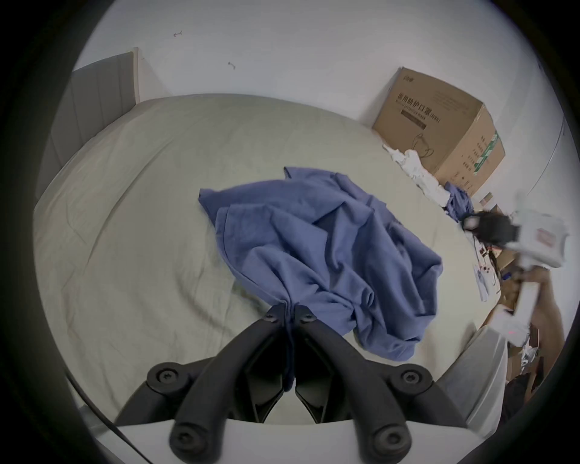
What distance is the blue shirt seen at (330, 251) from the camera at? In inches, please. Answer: approximately 8.5 inches
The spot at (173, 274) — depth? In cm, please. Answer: approximately 17.2 centimetres
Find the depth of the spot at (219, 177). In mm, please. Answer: approximately 282 millimetres
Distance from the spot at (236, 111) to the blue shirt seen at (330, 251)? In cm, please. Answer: approximately 59.3 centimetres
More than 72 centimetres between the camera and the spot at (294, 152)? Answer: no
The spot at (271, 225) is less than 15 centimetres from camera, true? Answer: no
